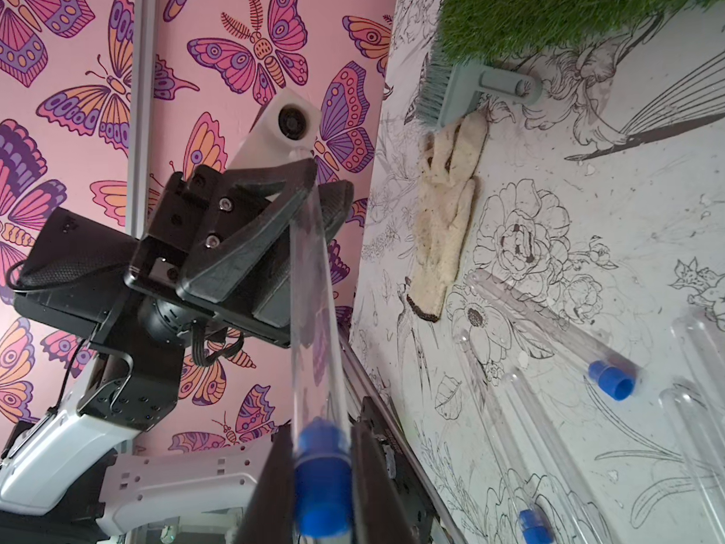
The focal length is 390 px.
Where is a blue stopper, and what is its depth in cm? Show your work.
Location: (322, 495)
Opposite edges: (295, 479), (351, 478)
Size in the image = √((351 − 295)² + (479 − 478)²) = 56 px
Real size ≈ 1.1 cm
Distance = focal length × real size / size in the image = 390 × 1.1 / 56 = 7.7 cm
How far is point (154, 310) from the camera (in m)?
0.26
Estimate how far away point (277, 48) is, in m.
0.69
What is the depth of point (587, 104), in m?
0.28
